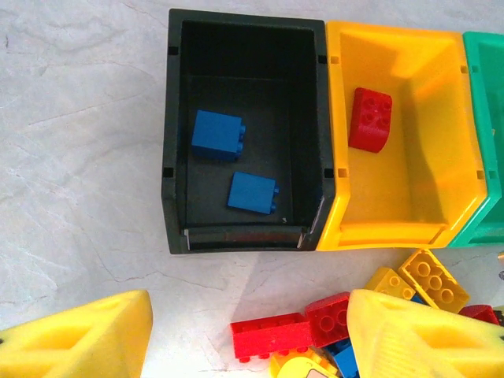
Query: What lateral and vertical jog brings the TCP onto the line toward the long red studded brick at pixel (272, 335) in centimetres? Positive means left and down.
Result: [-1.9, 13.8]
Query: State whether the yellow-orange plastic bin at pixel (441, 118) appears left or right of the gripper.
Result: right
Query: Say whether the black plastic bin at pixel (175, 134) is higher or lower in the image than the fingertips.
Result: higher
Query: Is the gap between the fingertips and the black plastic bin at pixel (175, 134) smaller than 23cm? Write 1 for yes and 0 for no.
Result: 1
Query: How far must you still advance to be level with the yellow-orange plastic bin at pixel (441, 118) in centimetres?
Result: 19.8
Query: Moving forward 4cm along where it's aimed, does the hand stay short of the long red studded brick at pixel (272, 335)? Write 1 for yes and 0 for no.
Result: 1
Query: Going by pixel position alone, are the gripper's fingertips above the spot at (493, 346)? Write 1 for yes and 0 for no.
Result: 1
